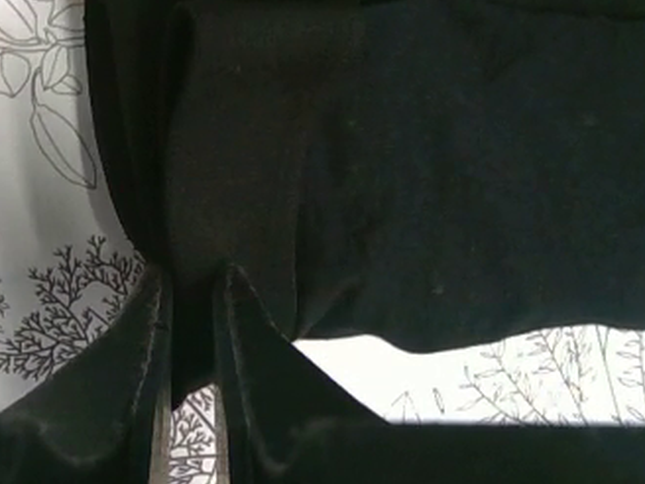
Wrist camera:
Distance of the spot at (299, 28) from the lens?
14.7 cm
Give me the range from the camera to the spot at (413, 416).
20.0 cm
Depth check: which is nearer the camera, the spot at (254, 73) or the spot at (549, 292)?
the spot at (254, 73)
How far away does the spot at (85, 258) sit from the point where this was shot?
16.1 cm
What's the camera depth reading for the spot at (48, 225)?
15.7 cm
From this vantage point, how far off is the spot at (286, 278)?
15.4 cm
